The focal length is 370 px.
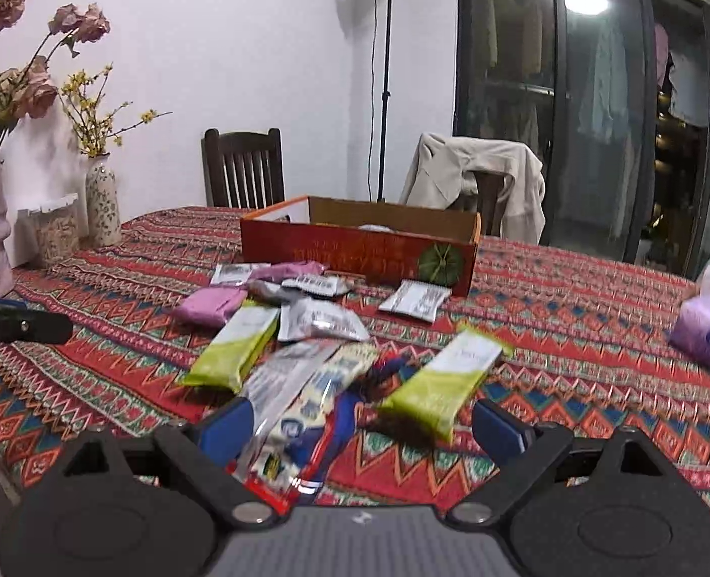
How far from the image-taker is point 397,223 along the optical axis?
2.160ft

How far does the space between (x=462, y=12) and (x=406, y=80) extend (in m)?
0.567

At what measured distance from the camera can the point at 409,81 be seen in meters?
1.800

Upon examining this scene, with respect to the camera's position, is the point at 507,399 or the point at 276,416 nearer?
the point at 276,416

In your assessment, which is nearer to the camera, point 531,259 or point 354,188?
point 531,259

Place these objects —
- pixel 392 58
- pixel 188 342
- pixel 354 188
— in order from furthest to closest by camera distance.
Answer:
1. pixel 354 188
2. pixel 392 58
3. pixel 188 342

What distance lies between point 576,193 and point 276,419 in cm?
248.9

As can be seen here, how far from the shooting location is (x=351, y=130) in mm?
2019

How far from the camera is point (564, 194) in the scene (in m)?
2.095

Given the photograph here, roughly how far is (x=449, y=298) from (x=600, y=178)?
228.4cm

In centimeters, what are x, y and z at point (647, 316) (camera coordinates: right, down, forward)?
(41.4, 3.1, 41.1)

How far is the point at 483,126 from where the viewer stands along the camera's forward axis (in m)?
1.977

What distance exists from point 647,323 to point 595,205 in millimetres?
2133

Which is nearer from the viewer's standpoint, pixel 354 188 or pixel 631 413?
pixel 631 413

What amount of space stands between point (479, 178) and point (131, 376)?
4.299ft

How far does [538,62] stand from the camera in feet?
5.626

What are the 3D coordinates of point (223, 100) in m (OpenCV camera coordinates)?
(-0.426, -0.618, 1.055)

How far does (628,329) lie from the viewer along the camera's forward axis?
1.225 ft

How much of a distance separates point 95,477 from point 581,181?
8.579 ft

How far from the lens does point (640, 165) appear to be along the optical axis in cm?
156.5

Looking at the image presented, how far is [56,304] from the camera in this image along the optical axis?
0.392 metres

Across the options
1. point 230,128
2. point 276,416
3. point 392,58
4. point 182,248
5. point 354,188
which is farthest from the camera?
point 354,188

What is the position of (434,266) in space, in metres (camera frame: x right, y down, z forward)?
(0.095, -0.026, 0.442)
